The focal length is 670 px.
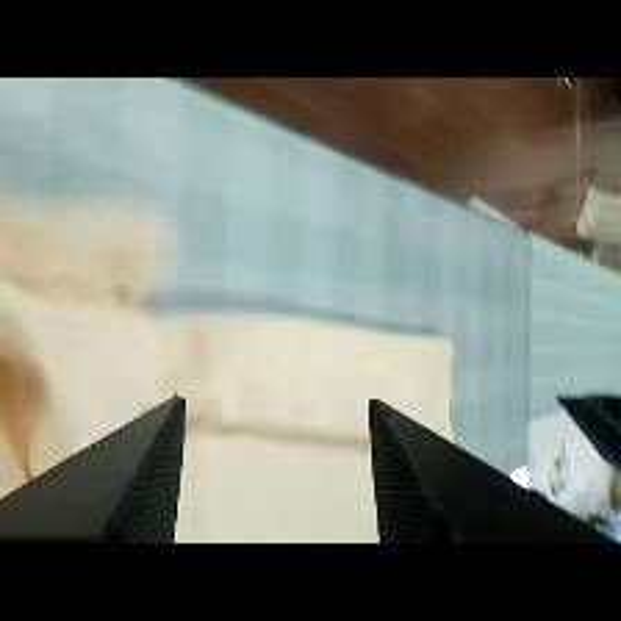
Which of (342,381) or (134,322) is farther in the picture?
(342,381)

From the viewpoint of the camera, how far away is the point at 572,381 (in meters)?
0.98

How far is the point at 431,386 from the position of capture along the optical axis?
58.6 cm

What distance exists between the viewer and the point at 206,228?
1.214 ft

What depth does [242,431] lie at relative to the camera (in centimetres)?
38.9

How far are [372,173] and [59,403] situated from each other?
0.32m

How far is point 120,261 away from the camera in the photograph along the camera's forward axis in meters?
0.32

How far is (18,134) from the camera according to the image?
27.9cm

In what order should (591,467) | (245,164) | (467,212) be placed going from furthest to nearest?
(591,467) > (467,212) > (245,164)

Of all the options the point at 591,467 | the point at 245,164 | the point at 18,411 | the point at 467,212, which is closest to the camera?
the point at 18,411

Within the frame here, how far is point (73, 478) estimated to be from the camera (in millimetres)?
85

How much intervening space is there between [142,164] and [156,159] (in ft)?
0.03

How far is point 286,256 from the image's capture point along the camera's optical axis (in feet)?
1.41

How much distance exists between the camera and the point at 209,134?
0.37 meters

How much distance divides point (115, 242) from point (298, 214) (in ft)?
0.52

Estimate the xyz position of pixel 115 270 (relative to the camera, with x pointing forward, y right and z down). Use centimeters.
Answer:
(31.9, -8.4, -2.4)

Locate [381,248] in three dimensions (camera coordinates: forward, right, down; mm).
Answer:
(526, 72, -58)

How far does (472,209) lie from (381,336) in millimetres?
233

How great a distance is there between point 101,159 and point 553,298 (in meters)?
0.74

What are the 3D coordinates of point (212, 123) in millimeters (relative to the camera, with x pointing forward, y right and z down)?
(375, -44, -112)

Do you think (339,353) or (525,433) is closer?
(339,353)

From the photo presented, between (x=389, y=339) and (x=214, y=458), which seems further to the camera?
(x=389, y=339)

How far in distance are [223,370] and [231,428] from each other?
3.5 centimetres
